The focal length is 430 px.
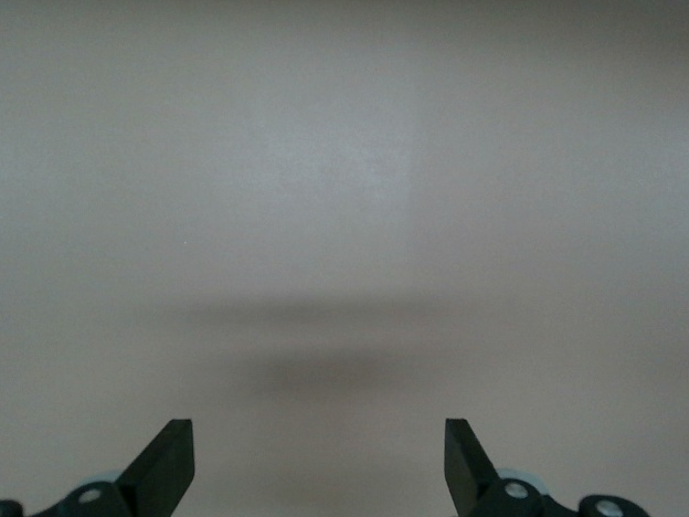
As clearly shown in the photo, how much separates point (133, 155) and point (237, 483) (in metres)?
0.427

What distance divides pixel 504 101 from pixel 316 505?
56.3cm

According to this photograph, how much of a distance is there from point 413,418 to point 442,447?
56 millimetres

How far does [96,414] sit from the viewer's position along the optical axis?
20.71 inches

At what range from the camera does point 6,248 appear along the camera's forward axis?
1.666ft

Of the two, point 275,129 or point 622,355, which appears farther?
point 622,355

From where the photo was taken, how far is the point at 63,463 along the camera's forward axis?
20.79 inches

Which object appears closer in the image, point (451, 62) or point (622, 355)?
point (451, 62)

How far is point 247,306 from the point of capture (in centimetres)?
52.6

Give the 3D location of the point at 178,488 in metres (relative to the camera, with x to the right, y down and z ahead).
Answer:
(-0.054, 0.075, 0.137)

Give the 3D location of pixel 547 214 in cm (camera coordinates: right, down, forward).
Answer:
(25.4, -5.5, 53.5)

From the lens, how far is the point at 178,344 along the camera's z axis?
1.722 ft

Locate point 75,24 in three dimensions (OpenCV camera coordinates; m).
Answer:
(-0.309, -0.269, 0.494)

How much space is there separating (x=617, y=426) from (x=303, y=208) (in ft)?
1.652

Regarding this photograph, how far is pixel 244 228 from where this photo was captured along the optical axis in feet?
1.703

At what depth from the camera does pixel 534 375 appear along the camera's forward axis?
1.799 feet

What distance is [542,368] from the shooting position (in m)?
0.548

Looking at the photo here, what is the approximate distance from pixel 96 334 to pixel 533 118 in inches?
23.54

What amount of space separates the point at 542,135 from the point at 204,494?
621mm

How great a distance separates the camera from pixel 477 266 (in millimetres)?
535
